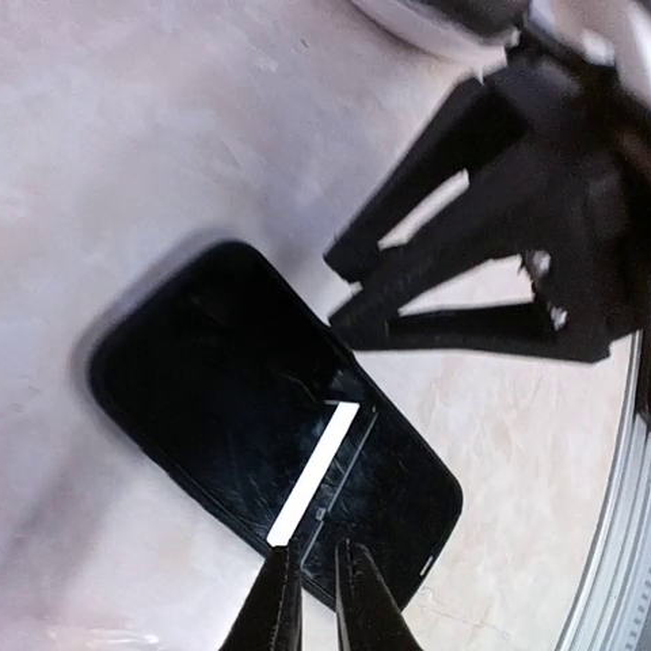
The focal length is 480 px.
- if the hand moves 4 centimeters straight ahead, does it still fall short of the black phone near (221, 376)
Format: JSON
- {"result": true}
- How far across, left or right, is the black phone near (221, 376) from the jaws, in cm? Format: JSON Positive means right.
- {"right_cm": -3.0}
